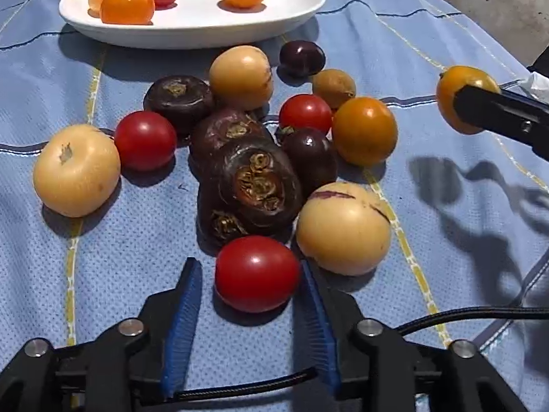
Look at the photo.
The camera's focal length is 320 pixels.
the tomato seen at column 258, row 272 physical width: 0.03 m
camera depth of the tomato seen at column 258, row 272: 0.11 m
